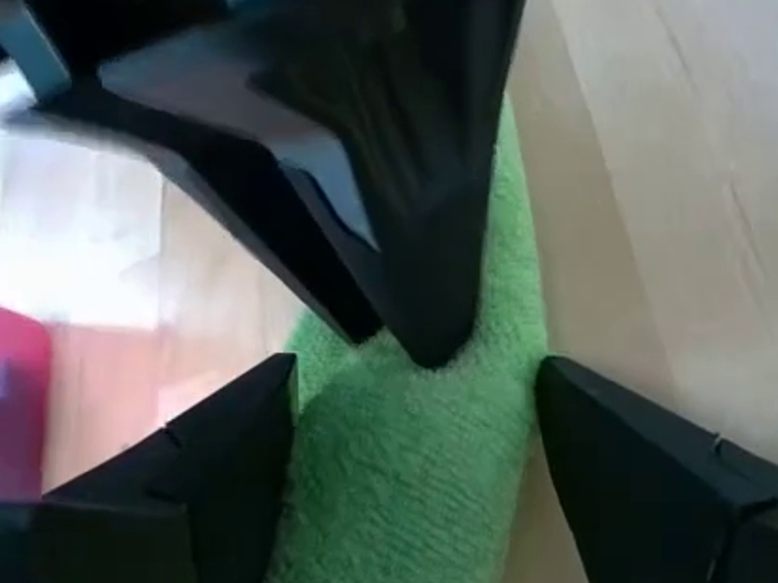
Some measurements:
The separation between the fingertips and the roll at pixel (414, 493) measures 0.9 in.
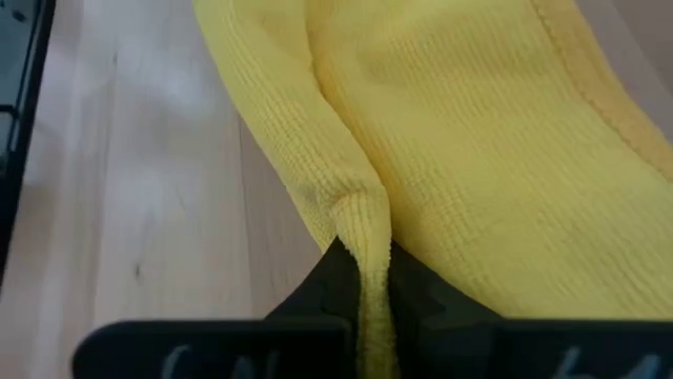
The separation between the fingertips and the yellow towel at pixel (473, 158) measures 1.6 in.
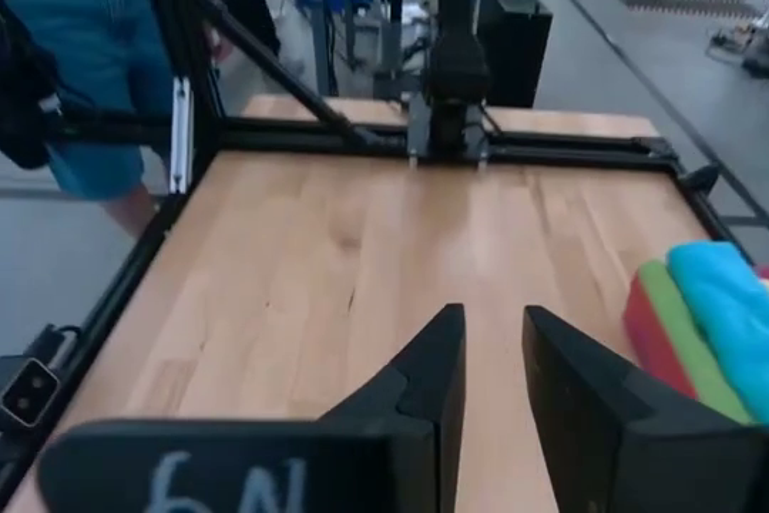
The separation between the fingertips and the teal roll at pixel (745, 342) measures 14.6 in.
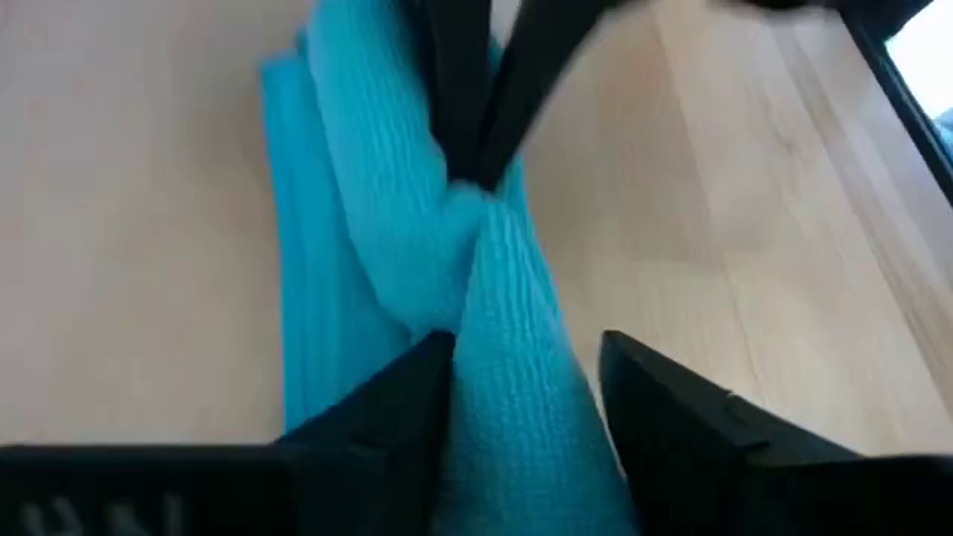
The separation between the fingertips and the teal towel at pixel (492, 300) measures 0.8 in.
